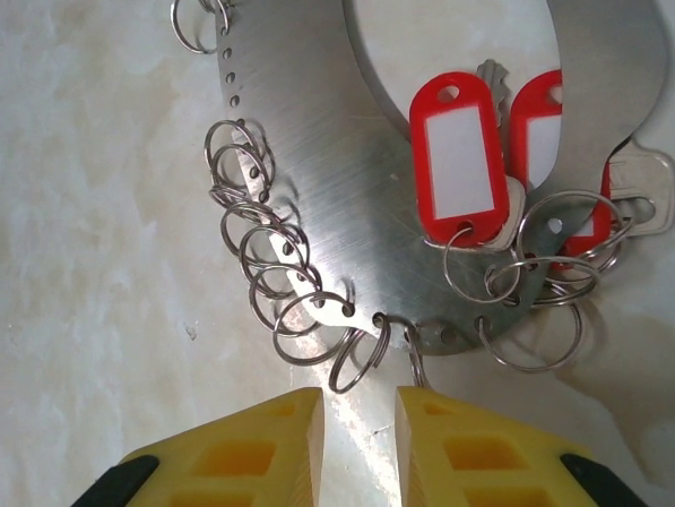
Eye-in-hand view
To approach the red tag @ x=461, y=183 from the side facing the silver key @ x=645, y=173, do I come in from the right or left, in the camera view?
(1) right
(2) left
1
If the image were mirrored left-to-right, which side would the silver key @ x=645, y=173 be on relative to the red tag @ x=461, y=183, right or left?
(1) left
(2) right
1
